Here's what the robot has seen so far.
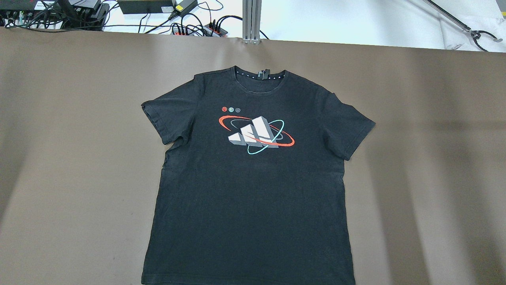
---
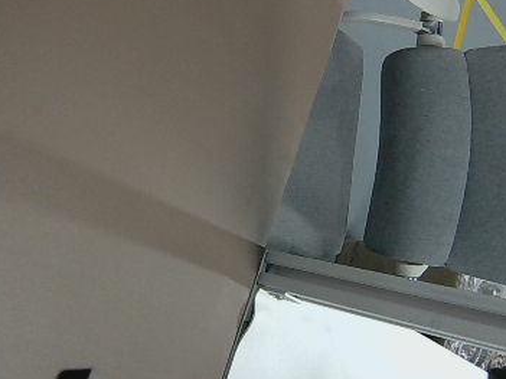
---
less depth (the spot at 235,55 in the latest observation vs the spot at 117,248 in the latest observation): the spot at 117,248 in the latest observation
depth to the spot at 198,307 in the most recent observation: 50.8 cm
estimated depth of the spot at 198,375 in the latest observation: 51.4 cm
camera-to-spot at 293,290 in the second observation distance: 53.7 cm
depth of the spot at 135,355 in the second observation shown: 45.4 cm
